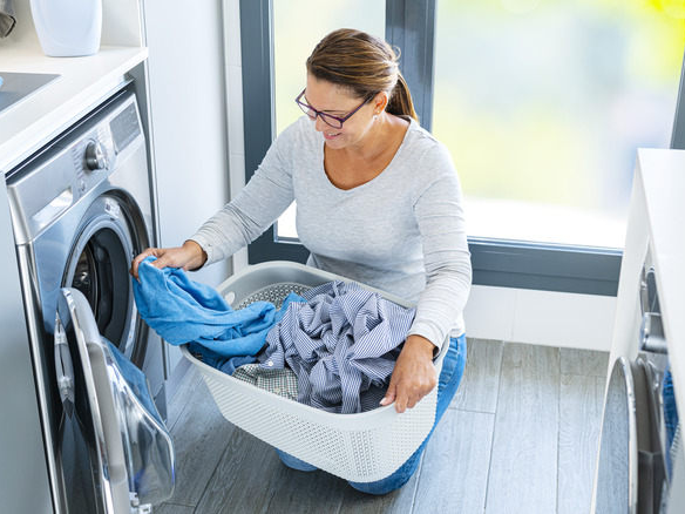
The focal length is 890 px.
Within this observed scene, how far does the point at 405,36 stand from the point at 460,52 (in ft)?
0.52

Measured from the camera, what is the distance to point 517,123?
8.17ft

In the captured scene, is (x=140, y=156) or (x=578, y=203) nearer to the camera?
(x=140, y=156)

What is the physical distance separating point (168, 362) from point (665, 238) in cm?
140

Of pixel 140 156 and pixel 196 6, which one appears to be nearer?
pixel 140 156

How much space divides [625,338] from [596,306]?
114cm

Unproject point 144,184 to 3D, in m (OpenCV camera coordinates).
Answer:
(-0.44, -0.16, 1.97)

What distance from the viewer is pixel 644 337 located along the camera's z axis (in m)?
1.11

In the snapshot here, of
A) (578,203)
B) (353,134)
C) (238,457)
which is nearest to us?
(353,134)

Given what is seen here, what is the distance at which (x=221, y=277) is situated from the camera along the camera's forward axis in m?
2.64

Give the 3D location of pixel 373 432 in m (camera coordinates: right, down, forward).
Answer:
(0.05, 0.31, 1.56)

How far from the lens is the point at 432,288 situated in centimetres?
174

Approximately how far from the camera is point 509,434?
224 cm

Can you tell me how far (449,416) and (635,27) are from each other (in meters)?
1.11

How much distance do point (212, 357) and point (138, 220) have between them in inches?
16.4

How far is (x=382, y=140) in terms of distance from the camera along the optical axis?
1885 mm

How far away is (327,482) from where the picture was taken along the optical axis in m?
2.04

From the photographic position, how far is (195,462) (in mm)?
2099

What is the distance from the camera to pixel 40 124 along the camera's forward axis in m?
1.47

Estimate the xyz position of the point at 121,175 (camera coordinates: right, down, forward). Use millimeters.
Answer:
(-456, -168, 1822)

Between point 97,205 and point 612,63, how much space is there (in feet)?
4.67

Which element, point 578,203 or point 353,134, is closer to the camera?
point 353,134

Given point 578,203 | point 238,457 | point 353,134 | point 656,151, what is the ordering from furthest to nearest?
point 578,203, point 238,457, point 353,134, point 656,151
